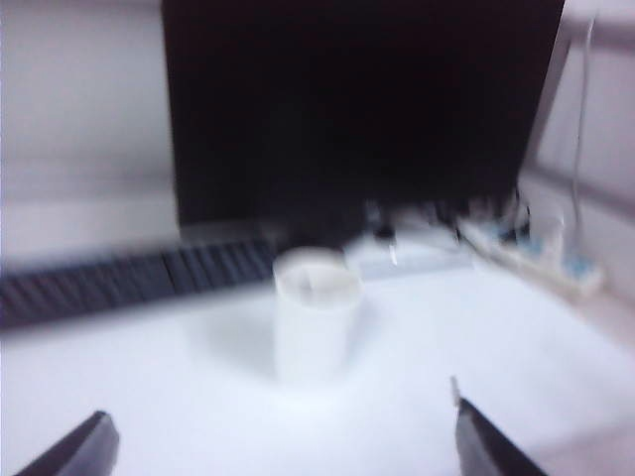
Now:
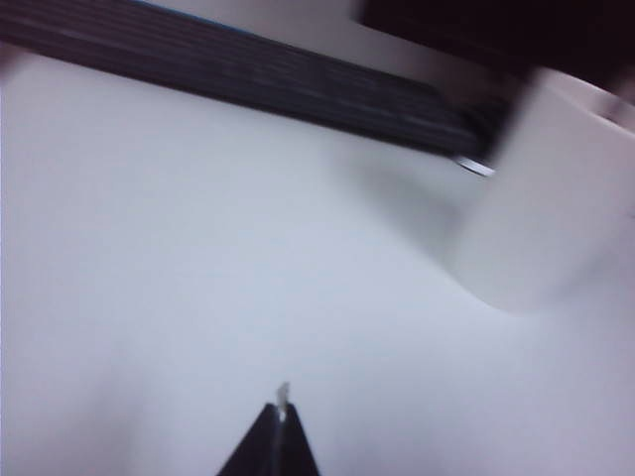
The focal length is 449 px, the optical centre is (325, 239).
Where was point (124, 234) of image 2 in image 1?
hidden
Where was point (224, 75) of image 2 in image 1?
[93, 307]
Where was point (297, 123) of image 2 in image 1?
[158, 313]
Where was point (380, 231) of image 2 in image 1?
[228, 380]
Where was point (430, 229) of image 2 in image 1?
[264, 360]
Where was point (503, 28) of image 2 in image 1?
[275, 201]
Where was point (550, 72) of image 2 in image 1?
[282, 265]
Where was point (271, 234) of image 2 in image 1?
[152, 420]
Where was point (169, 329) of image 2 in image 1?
out of view
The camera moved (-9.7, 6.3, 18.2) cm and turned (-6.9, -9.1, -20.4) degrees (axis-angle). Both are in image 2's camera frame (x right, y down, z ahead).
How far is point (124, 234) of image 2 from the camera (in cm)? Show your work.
Same point in image 1: hidden, so can't triangulate
Depth by eye ≈ 22.6 cm
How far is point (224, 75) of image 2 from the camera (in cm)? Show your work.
Same point in image 1: (93, 307)
Lens distortion: small
Without the rotation = (93, 307) rotated by (6.9, 9.1, 20.4) degrees = (177, 184)
Disparity in y = 184 - 75 = 109 px
Pixels from centre = 184 - 239 = -55 px
Depth = (focal length * move down - pixels from centre * move ahead) / disparity = (449 * 6.3 - (-55) * 18.2) / 109 = (2828.7 - (-1001)) / 109 = 3829.7 / 109 = 35.1 cm
